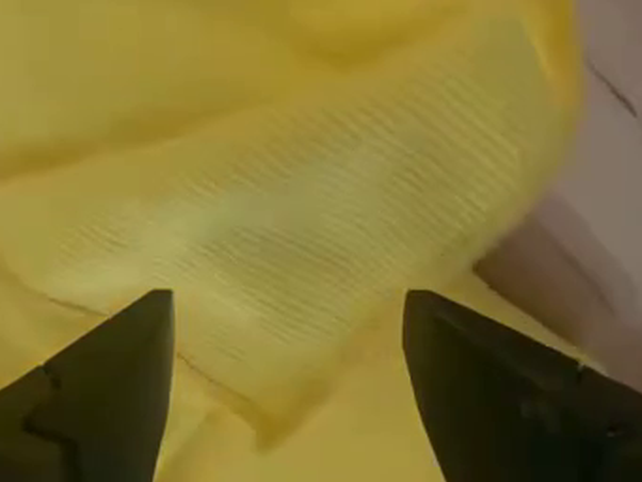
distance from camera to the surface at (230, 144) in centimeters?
It's roughly 12.3 centimetres from the lens.

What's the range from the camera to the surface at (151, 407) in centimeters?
Somewhere near 8.7 centimetres.

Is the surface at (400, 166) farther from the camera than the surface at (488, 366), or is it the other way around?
The surface at (400, 166) is the more distant one.

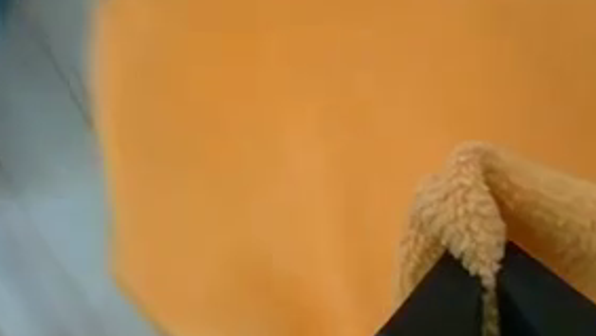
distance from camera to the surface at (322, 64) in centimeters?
It's roughly 19.4 centimetres from the lens.

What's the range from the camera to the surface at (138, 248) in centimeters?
Somewhere near 25.0 centimetres.

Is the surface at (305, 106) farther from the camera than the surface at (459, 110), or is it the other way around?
The surface at (305, 106) is the more distant one.

